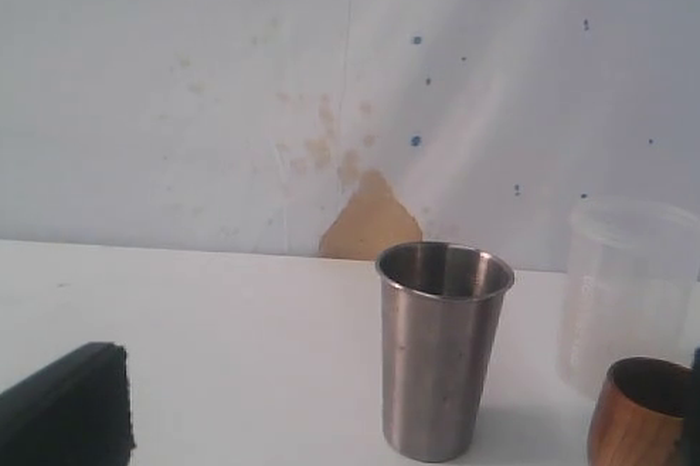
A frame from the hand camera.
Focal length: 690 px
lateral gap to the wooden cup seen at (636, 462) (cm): right 13
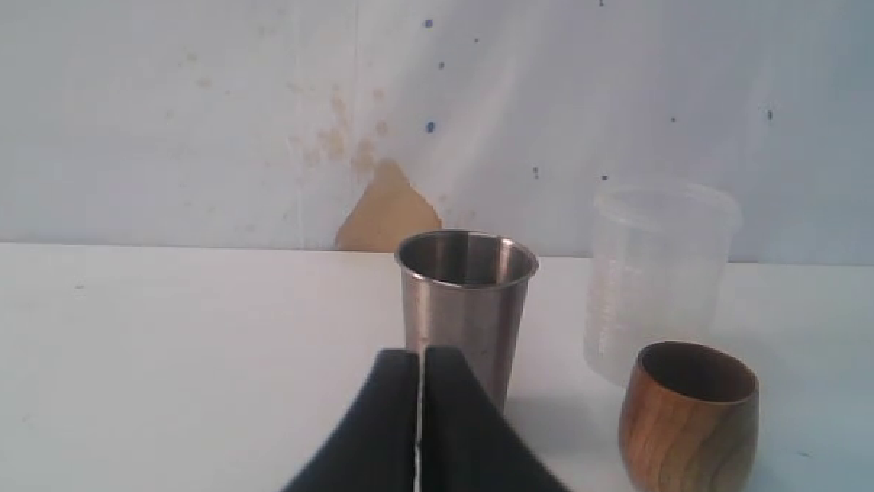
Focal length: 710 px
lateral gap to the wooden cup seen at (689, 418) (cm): right 15
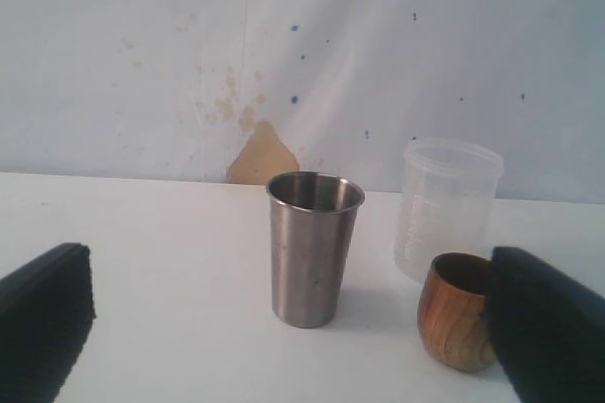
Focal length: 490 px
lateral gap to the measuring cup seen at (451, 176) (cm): right 17
